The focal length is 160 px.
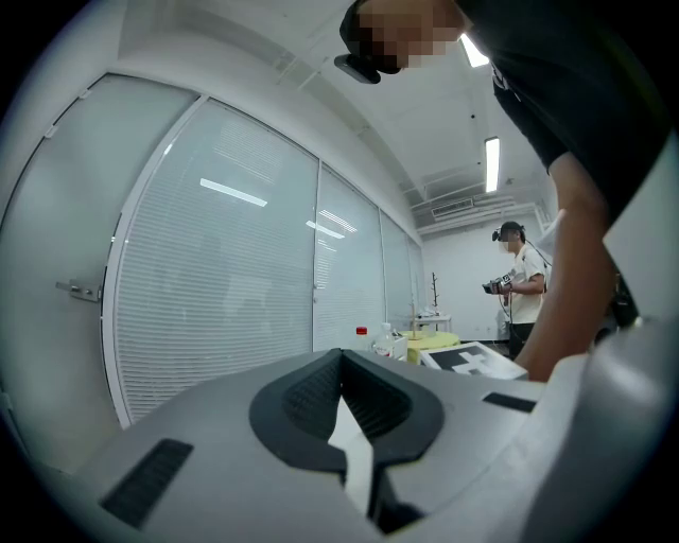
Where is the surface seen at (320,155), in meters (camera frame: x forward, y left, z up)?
(1.442, 0.189, 1.211)

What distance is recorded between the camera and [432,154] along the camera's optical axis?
2.251m

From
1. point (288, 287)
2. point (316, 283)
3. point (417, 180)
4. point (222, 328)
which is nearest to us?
point (222, 328)

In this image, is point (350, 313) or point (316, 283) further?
point (350, 313)

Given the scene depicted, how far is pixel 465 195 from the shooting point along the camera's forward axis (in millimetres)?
3000

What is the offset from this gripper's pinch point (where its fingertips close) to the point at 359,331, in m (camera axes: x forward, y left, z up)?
(0.345, -0.051, -0.124)

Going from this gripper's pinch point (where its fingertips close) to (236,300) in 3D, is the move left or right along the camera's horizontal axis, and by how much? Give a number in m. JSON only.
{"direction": "left", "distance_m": 0.561}

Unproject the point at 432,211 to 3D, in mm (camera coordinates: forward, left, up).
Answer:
(3355, -2210, 1431)

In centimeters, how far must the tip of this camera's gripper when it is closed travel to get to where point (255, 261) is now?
92.2

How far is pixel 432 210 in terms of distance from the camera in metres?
3.358

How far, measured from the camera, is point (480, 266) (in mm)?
2989

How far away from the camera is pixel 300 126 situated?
1295 mm

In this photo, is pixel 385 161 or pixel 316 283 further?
pixel 385 161

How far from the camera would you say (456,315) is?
10.497 ft

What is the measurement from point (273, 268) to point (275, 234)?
0.229m

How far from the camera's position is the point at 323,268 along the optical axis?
1.259 meters

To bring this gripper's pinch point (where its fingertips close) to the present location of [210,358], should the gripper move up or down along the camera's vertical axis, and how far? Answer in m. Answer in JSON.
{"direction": "down", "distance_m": 0.382}

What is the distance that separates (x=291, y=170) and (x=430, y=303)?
400.7 cm

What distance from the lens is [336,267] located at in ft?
4.527

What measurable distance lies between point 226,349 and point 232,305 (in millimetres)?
232

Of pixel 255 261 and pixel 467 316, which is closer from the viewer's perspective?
pixel 255 261

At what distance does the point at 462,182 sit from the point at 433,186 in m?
0.659

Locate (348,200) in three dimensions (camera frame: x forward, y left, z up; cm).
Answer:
(169.8, -10.4, 79.2)

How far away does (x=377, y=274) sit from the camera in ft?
6.231

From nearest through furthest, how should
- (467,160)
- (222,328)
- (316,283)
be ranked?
(222,328), (316,283), (467,160)

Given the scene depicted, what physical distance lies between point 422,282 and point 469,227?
73.05 inches

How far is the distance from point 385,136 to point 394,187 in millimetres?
1140
